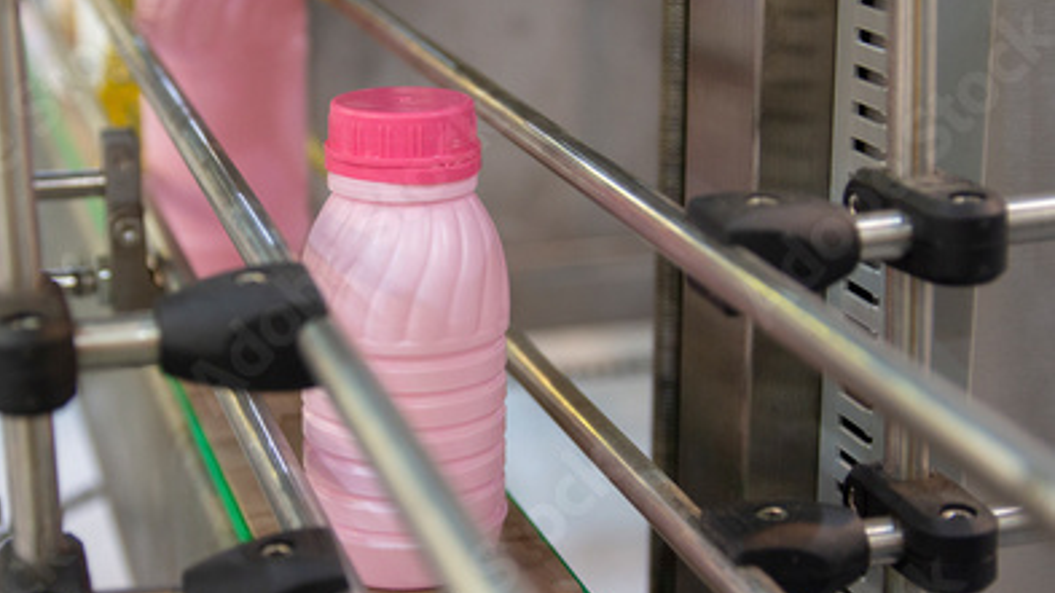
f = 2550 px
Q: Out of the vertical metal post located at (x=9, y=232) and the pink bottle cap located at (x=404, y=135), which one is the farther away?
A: pink bottle cap
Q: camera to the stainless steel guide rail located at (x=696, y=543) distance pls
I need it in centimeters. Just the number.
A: 65.9
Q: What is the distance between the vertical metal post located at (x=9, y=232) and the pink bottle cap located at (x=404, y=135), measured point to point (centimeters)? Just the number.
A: 15.6
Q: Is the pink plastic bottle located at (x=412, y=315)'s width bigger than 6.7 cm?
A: no
